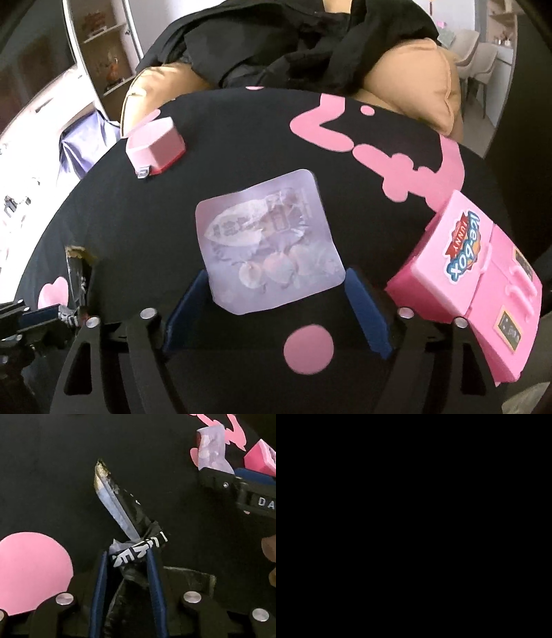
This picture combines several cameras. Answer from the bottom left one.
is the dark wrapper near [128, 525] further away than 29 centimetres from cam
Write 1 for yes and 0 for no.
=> 0
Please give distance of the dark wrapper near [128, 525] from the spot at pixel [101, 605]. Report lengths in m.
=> Roughly 0.07 metres in a straight line.
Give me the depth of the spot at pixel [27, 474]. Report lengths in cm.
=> It's 14 centimetres away.
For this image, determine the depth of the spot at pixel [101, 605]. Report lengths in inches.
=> It's roughly 3 inches from the lens.
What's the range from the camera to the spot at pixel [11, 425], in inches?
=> Its depth is about 6 inches.
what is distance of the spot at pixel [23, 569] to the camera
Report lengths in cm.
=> Estimated at 11 centimetres.
